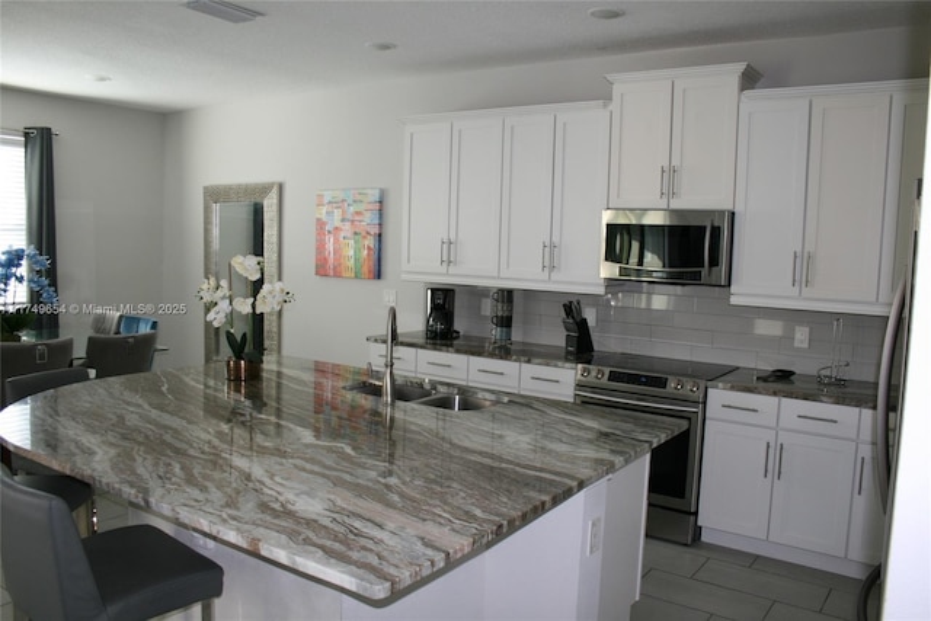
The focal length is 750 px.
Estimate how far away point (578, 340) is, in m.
4.605
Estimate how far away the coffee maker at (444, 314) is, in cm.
521.1
